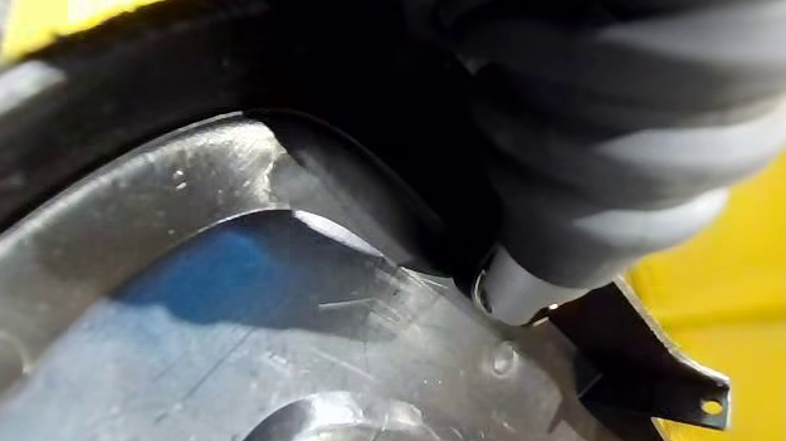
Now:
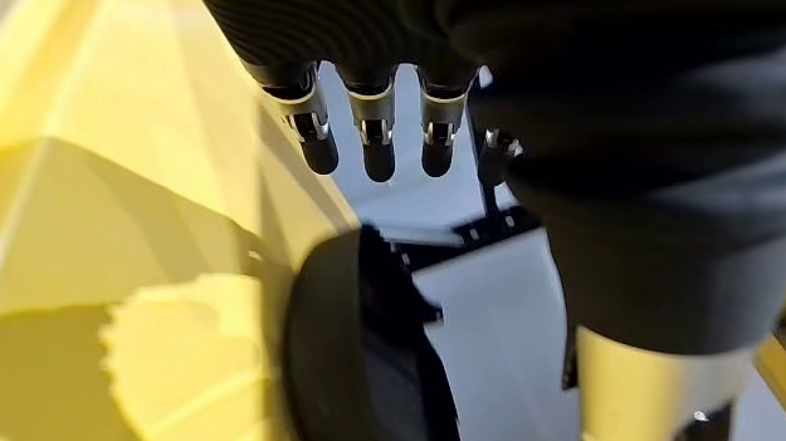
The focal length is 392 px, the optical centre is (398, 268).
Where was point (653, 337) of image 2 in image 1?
on the gripper
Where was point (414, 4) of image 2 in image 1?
on the gripper
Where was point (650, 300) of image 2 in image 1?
on the gripper
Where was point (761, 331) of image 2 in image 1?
on the gripper
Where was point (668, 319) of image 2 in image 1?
on the gripper
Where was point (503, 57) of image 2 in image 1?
on the gripper
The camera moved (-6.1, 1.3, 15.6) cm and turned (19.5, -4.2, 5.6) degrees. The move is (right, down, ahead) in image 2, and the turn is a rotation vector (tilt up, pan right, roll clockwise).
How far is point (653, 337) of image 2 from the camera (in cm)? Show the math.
In image 1: it moves with the camera, so can't triangulate
Depth ≈ 5.7 cm
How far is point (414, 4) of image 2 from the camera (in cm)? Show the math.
In image 1: it moves with the camera, so can't triangulate
Depth ≈ 6.0 cm
